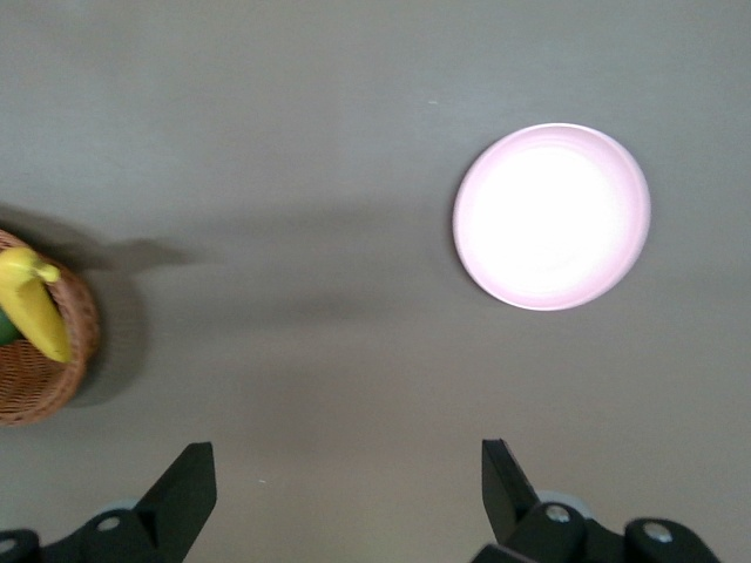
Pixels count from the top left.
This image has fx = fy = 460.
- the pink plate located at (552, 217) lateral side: right
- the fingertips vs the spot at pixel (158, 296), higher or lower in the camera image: lower
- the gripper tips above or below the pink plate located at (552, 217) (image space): below
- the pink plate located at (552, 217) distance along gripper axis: 0.334 m
